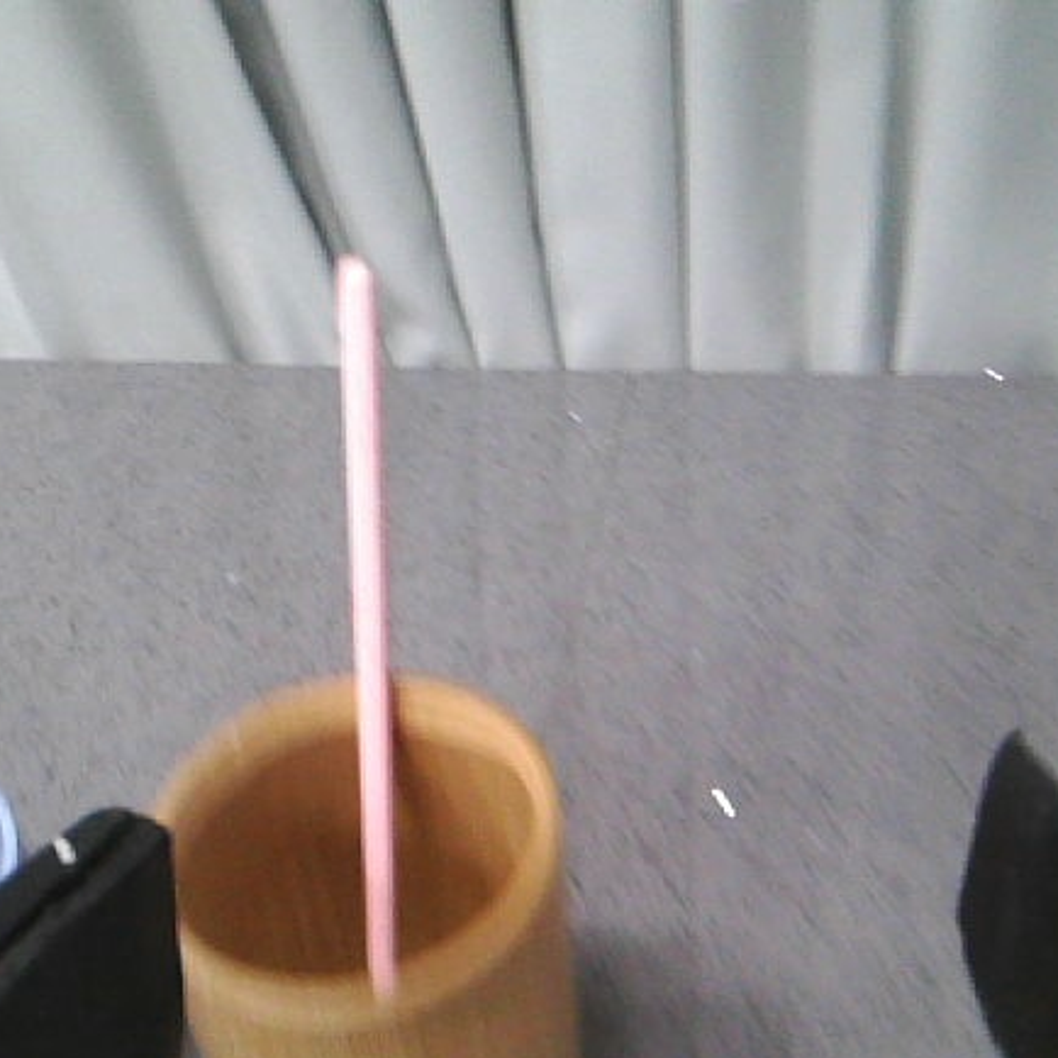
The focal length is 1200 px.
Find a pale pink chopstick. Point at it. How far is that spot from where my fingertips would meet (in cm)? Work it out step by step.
Where the fingertips would meet: at (569, 886), depth ≈ 11.7 cm
Pale pink chopstick: at (354, 281), depth ≈ 24.8 cm
Forward = object depth − fingertip depth = 24.8 − 11.7 = 13.1 cm
Right of the fingertips ≈ -4.1 cm
Down from the fingertips ≈ -8.9 cm
Distance = √(forward² + right² + down²) = √(13.1² + (-4.1)² + (-8.9)²) = 16.4 cm
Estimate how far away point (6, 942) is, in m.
0.09
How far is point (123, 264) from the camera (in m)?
0.67
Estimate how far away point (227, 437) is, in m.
0.62
